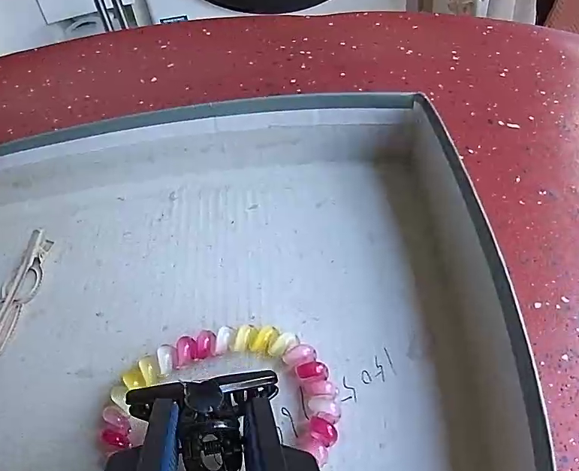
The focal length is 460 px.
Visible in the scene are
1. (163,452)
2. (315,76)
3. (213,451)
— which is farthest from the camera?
(315,76)

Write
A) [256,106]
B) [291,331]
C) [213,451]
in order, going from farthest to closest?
[256,106]
[291,331]
[213,451]

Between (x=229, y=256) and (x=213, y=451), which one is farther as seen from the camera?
(x=229, y=256)

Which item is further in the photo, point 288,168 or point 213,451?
point 288,168

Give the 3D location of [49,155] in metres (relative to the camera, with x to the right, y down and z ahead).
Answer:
(-0.104, -0.038, 0.183)

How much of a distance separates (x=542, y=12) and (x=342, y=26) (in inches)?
20.99

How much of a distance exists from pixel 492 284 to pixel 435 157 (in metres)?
0.059

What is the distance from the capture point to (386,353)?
146mm

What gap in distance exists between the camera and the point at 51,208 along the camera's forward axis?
191 mm

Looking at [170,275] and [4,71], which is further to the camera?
[4,71]

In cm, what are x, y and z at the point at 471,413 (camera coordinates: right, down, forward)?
(5.9, 5.2, 12.8)

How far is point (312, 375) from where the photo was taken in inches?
5.27

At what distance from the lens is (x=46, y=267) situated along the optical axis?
0.171 metres

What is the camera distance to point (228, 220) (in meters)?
0.181

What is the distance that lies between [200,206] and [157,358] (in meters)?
0.070

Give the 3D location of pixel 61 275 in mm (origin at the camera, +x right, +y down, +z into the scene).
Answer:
(-90, 14, 168)

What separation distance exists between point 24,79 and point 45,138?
15.8cm

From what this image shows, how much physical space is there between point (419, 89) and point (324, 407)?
0.183 metres

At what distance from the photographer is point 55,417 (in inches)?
5.21

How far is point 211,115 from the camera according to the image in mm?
182

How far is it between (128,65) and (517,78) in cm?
24.6

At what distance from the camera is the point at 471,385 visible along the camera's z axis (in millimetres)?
132

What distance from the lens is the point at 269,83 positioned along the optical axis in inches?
9.81
